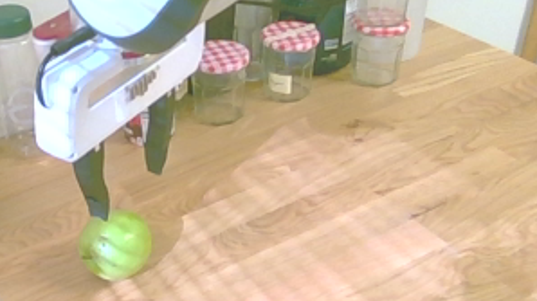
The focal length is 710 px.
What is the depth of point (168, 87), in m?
0.649
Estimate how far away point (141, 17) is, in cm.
40.4
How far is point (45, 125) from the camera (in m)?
0.550
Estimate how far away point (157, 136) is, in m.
0.689
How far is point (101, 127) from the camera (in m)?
0.582
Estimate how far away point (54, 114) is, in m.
0.540
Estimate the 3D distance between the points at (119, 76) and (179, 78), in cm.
9.2
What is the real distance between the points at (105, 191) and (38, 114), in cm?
11.4
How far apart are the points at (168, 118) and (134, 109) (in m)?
0.077
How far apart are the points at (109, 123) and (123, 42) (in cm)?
17.0
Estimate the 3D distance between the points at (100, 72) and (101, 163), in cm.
9.2
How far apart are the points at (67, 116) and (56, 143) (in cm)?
2.6
